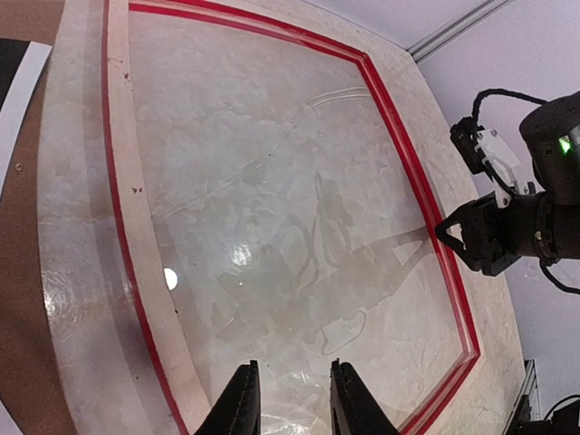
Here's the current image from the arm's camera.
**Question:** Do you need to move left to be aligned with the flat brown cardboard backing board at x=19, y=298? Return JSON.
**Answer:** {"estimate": true}

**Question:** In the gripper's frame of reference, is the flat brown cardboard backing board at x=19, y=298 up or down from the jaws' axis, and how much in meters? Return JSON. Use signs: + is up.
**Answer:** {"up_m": 0.006}

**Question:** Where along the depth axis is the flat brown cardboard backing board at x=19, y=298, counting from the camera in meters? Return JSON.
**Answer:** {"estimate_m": 0.108}

